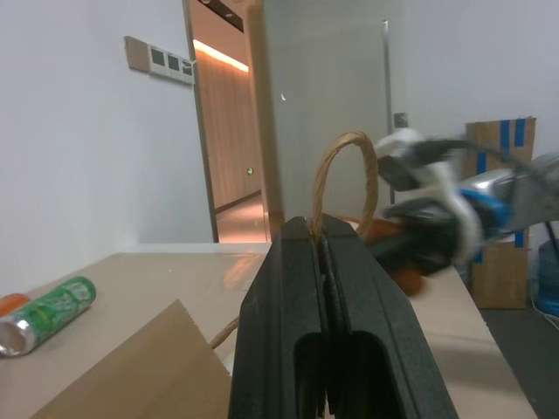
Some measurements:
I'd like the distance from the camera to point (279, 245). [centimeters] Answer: About 7.7 cm.
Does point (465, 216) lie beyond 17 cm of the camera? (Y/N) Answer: Y.
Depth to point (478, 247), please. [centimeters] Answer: About 26.3 cm.
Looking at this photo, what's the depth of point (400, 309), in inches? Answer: About 2.5 in.
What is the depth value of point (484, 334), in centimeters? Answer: About 37.0 cm.
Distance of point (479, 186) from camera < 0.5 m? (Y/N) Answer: Y.
